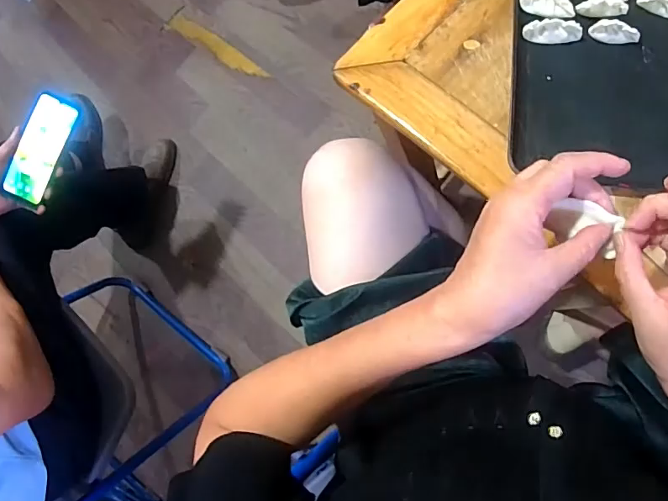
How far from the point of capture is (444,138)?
452mm

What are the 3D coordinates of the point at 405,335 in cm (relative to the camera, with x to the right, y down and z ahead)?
(4.4, 5.3, 32.0)

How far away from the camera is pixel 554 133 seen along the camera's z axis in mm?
428

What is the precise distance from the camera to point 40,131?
67.1cm

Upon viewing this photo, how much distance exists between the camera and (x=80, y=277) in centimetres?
129.6

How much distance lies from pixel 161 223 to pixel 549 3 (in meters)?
1.036

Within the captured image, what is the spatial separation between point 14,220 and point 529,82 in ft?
2.560

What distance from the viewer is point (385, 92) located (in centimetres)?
47.3

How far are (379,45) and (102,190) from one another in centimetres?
71.9

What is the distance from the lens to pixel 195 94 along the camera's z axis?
128.6 cm

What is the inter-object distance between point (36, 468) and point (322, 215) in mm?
505

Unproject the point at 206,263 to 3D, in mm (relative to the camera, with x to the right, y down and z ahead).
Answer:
(-308, 27, 1220)

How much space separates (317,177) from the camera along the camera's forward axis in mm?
567

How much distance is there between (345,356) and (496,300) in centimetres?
11.2

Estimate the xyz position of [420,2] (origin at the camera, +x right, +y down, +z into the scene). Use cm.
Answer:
(7.7, -25.5, 48.2)

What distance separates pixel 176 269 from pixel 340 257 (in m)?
0.804

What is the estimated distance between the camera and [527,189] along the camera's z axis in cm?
28.3

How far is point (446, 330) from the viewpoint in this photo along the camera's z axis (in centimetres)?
30.8
